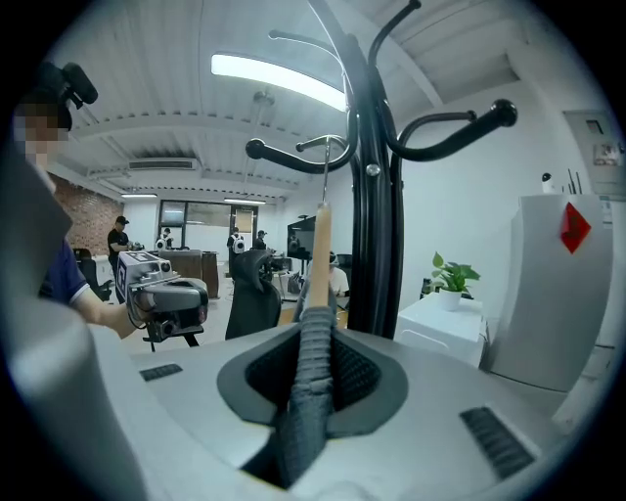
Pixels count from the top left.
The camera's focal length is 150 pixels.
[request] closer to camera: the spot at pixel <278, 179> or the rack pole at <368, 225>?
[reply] rack pole at <368, 225>
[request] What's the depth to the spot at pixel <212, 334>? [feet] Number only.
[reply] 5.3
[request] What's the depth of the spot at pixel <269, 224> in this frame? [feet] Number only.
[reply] 15.4
